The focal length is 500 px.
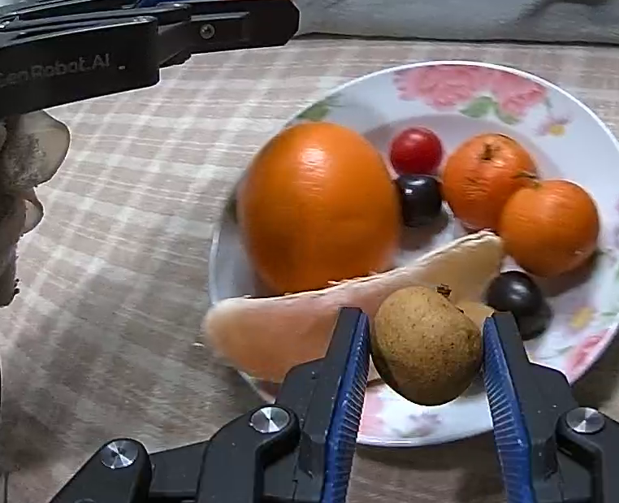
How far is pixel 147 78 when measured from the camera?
12.6 centimetres

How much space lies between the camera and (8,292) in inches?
7.42

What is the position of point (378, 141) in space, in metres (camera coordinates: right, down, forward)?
(0.033, -0.053, 0.238)

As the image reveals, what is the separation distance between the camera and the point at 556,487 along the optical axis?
2.47 inches

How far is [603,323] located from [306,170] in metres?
0.114

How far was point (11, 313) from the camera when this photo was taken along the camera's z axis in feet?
1.006

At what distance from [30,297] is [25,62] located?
248 mm

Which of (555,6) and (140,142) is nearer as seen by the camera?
(555,6)

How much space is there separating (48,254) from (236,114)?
167 millimetres

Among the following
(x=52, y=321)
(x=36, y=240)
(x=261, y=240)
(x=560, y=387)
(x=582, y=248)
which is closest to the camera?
(x=560, y=387)

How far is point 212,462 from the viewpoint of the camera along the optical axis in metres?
0.073

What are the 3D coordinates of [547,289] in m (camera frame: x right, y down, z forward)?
(0.086, 0.015, 0.169)

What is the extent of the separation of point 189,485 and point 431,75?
0.697 feet

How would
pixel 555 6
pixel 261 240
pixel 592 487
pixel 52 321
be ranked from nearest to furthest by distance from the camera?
1. pixel 592 487
2. pixel 261 240
3. pixel 555 6
4. pixel 52 321

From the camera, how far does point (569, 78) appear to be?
0.235 meters

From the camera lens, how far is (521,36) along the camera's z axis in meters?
0.256

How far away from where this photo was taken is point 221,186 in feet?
0.948

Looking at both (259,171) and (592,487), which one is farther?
(259,171)

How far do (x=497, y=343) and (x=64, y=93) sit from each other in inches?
4.79

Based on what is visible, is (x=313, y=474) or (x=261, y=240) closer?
(x=313, y=474)

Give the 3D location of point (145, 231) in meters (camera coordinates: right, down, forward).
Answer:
(-0.101, -0.010, 0.295)

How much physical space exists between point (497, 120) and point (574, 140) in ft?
0.132

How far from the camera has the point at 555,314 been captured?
159 mm
